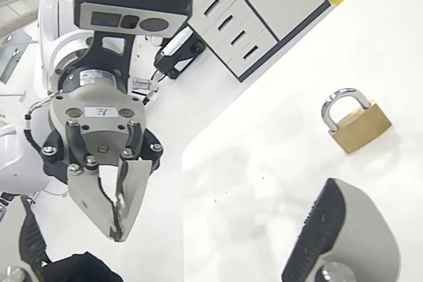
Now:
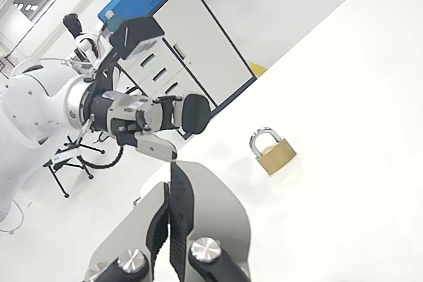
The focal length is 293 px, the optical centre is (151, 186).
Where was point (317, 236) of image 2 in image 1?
[414, 266]
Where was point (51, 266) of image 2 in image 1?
hidden
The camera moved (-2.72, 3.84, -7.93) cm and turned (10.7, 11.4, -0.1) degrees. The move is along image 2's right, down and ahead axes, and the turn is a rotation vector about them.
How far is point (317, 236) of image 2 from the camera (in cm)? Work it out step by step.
Match in image 1: (414, 266)
Lens distortion: too large to triangulate
Estimated depth ≈ 27.5 cm
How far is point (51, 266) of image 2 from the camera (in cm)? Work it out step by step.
Match in image 1: hidden, so can't triangulate
Estimated depth ≈ 284.6 cm
